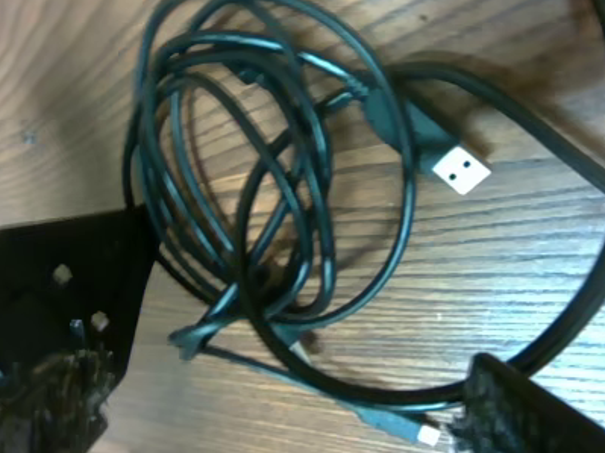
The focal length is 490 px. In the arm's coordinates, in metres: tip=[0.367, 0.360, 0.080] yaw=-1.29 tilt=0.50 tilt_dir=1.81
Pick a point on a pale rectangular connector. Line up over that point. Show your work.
Pale rectangular connector: pixel (461, 168)
Going straight down, the gripper lands at: (403, 219)
Gap right in the image ≈ 0.014 m
Gap up in the image ≈ 0.019 m
Image right, in the arm's axes = (cos(yaw), sin(yaw)) = (cos(-1.29), sin(-1.29)) = (0.277, -0.961)
Image up, in the arm's axes = (-sin(yaw), cos(yaw)) = (0.961, 0.277)
Move = gap right · image right + gap up · image up = 0.014 · (0.277, -0.961) + 0.019 · (0.961, 0.277) = (0.022, -0.008) m
Target = tip + move = (0.367, 0.360) + (0.022, -0.008) = (0.389, 0.352) m
Length of the move = √(0.022² + (-0.008)²) = 0.023 m
Lined up to begin with (within 0.02 m)? 0.023 ≥ 0.02, so no
